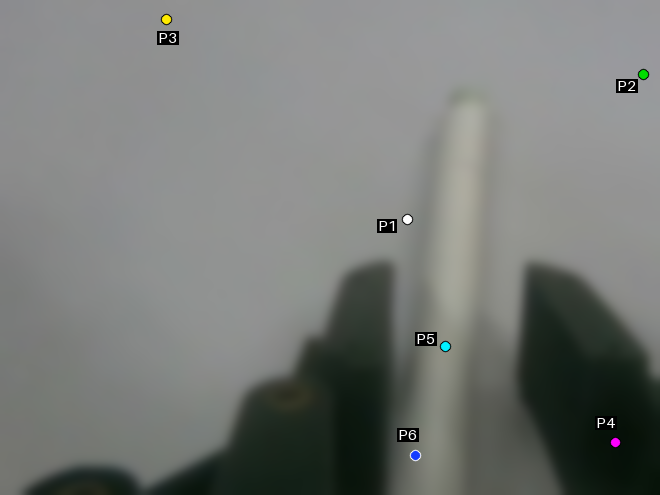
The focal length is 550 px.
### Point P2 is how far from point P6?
About 13.0 cm

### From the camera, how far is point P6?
About 9.5 cm

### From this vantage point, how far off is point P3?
About 20.2 cm

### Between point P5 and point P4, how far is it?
About 4.2 cm

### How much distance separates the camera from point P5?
About 10.5 cm

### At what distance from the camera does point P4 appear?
About 6.6 cm

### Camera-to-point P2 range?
About 15.3 cm

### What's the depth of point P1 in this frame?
About 13.6 cm

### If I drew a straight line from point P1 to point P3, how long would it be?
About 12.2 cm

